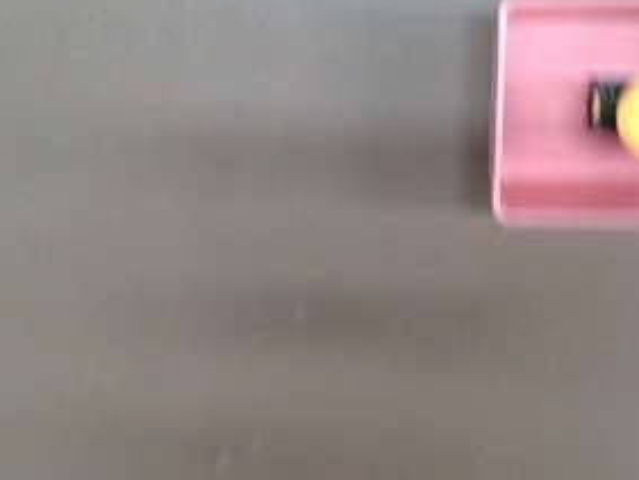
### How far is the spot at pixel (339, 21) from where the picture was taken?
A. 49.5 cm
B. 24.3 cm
A

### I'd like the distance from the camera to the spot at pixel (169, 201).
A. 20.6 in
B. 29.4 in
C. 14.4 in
A

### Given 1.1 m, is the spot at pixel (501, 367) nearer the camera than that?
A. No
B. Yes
B

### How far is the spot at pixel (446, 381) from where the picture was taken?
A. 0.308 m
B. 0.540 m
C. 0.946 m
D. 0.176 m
B

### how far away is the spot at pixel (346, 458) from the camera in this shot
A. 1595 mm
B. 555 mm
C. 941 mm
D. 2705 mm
B

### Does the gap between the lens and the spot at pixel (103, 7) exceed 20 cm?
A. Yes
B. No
A

